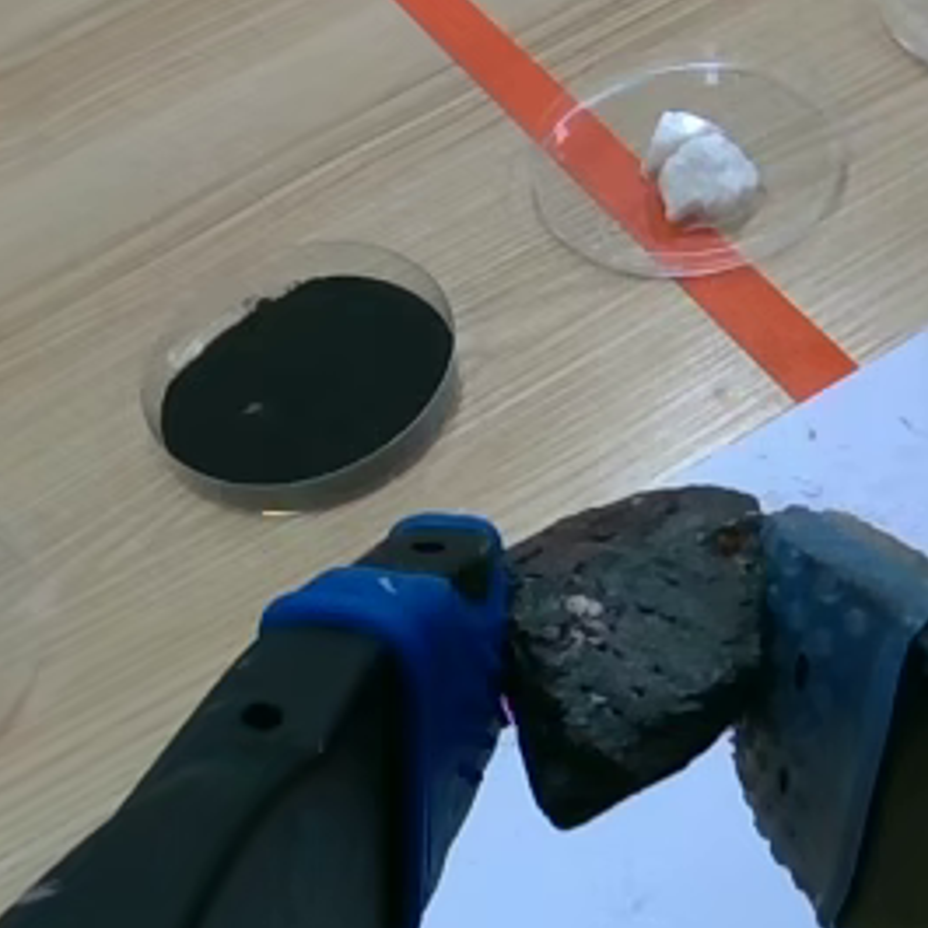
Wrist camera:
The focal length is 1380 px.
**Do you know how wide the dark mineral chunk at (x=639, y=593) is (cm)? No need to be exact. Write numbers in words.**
Two centimetres.

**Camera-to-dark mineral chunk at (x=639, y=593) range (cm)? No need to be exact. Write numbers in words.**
Twelve centimetres.

